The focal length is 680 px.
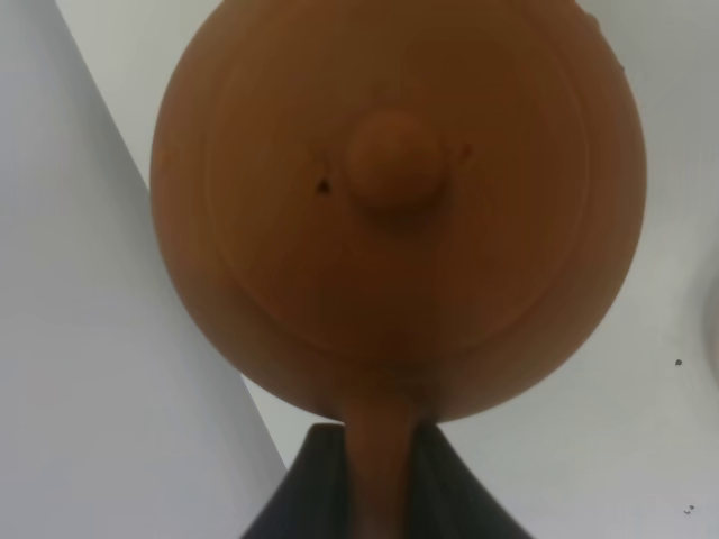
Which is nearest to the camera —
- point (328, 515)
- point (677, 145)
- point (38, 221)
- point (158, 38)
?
point (328, 515)

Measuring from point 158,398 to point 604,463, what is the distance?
196mm

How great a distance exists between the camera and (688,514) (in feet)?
0.780

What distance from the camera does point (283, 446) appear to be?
31.5cm

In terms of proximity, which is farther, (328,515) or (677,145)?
(677,145)

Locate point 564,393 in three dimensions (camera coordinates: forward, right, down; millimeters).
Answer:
(235, 68, 41)

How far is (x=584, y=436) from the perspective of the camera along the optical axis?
0.786 feet

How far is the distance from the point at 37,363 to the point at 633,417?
0.831 feet

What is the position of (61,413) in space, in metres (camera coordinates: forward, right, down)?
(0.324, -0.143, 0.066)

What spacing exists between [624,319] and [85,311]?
8.94 inches

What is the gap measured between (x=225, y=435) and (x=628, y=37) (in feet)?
0.784

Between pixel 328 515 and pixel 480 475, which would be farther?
pixel 480 475

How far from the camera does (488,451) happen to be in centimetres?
26.3

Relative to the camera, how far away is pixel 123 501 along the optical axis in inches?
13.08

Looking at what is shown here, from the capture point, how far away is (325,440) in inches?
4.33

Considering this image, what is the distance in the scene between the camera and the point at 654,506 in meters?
0.241

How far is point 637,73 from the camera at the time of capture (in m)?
0.181

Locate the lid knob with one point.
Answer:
(391, 158)
